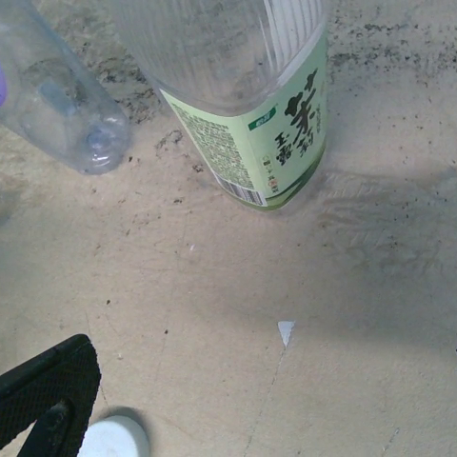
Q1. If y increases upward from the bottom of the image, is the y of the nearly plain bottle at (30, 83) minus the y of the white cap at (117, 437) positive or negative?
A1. Positive

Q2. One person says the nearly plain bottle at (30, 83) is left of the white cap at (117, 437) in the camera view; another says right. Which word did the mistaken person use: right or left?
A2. Right

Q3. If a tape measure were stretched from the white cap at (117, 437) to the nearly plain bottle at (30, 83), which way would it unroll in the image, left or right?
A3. Left

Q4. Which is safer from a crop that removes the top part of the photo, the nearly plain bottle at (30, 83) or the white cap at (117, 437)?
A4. The white cap

